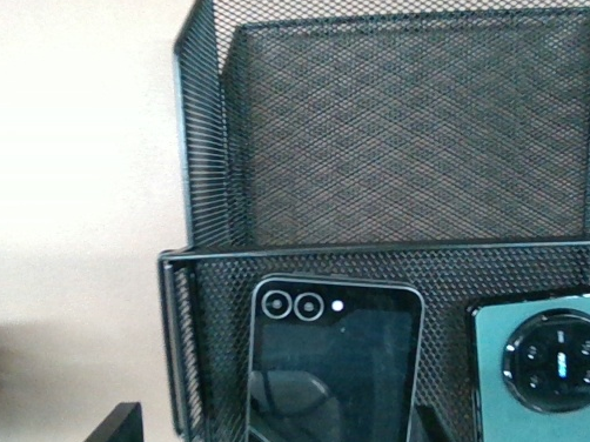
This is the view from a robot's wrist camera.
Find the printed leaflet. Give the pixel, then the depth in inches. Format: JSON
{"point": null, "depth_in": null}

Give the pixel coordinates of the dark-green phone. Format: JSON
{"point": [561, 401]}

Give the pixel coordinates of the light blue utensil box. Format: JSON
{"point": null}

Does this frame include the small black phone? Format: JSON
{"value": true}

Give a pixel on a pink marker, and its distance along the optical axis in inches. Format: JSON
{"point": null, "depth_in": null}

